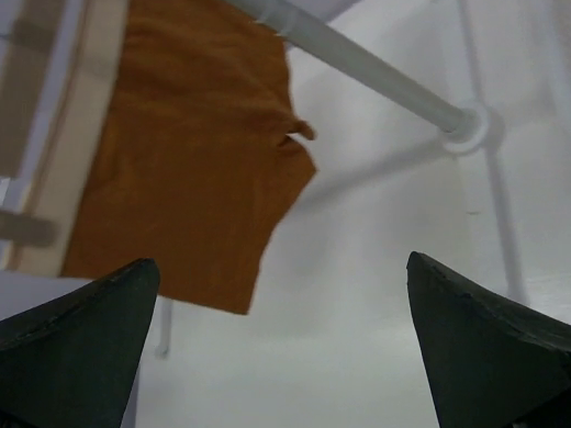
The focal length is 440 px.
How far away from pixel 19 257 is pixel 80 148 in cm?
8.4

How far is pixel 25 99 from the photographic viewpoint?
0.291 m

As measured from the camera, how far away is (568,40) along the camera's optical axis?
0.946ft

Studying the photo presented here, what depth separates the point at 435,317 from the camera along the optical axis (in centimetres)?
11.7

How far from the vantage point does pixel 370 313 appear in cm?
48.9

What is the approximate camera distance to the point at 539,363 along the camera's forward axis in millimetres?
67

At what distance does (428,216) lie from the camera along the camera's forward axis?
0.458m

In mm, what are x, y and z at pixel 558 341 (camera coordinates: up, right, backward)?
(-22, 46, -72)

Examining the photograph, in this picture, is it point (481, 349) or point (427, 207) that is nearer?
point (481, 349)

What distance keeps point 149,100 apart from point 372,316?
324 mm

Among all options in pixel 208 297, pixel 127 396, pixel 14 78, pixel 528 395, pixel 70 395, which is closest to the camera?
pixel 528 395

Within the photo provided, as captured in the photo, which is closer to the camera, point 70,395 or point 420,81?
point 70,395

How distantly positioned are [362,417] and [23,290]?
0.661 m

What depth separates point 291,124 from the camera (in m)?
0.414

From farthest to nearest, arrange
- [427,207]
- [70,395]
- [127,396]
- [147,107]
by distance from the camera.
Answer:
[427,207] → [147,107] → [127,396] → [70,395]

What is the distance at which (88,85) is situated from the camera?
1.027 feet

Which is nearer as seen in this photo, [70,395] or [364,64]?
[70,395]

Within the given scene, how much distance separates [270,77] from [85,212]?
212 millimetres

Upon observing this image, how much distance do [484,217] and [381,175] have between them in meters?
0.149

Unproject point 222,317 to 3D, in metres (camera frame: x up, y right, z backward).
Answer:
(-0.166, -0.101, -0.699)

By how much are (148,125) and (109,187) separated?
2.29 inches

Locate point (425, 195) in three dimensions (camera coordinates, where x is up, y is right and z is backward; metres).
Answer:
(0.020, 0.151, -0.465)

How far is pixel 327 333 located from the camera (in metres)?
0.531
